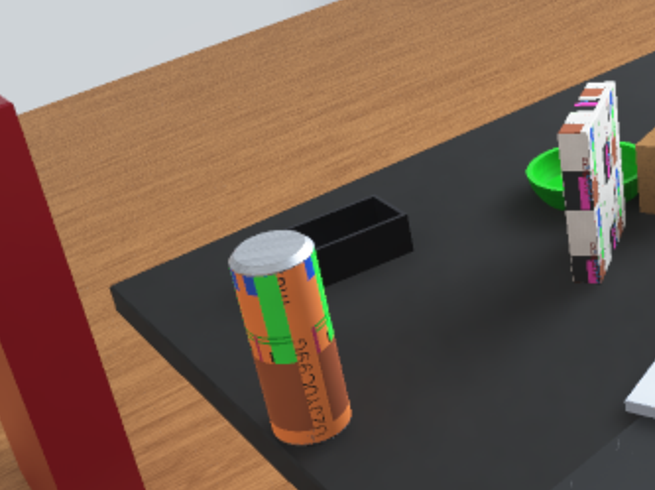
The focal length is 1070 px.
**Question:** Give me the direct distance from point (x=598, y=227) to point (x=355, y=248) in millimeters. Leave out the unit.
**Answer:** 196

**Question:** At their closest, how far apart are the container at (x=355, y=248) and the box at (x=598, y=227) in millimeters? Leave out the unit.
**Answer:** 142

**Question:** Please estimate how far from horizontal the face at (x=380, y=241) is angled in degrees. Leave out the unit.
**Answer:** 90

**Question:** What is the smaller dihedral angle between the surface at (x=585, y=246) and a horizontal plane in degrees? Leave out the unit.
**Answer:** 90

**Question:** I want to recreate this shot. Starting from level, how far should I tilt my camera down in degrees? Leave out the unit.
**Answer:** 26

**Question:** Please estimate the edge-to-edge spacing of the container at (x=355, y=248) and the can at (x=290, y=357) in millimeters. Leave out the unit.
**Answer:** 154

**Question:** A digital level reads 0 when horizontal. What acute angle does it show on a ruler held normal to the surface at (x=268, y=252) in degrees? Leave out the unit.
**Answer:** 90

